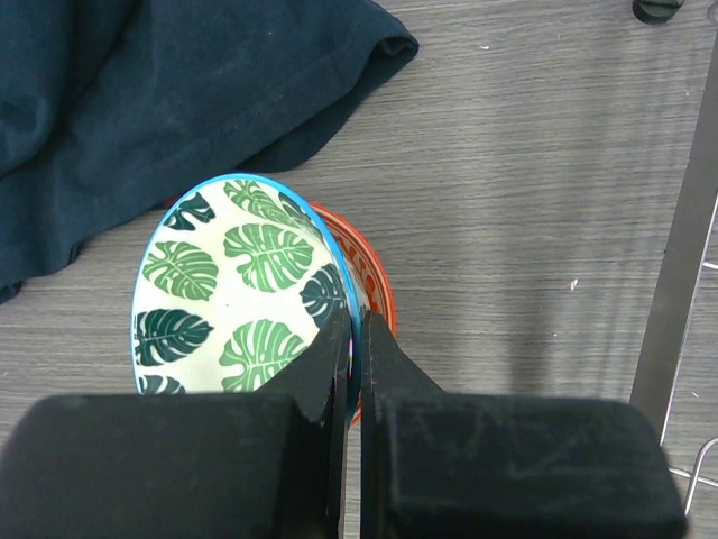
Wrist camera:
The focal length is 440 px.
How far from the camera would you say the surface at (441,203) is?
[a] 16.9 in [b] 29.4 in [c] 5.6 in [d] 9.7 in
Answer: [d]
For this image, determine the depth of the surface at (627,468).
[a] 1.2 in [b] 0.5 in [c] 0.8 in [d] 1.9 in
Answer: [a]
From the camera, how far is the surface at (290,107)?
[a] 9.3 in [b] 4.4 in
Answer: [a]
